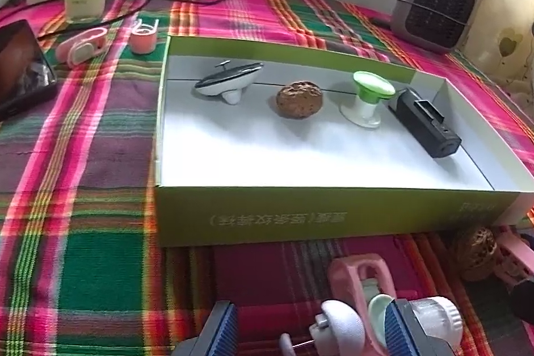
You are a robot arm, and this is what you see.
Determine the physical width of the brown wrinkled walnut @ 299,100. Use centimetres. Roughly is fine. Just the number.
3
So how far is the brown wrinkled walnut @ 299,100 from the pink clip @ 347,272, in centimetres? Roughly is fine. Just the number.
12
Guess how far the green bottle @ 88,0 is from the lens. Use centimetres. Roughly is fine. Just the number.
24
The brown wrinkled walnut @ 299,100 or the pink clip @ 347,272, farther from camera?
brown wrinkled walnut
